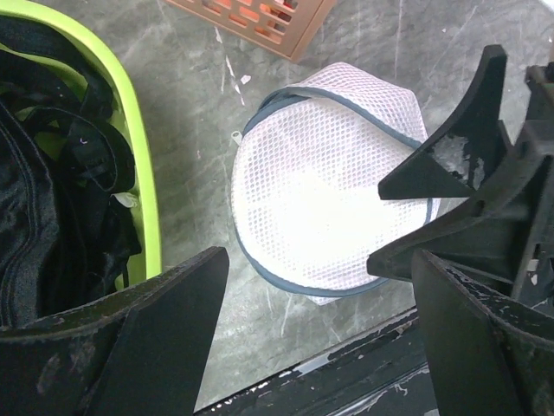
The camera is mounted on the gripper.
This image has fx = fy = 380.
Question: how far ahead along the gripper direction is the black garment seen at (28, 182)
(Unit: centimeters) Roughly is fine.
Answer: 8 centimeters

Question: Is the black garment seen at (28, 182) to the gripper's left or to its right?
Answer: Left

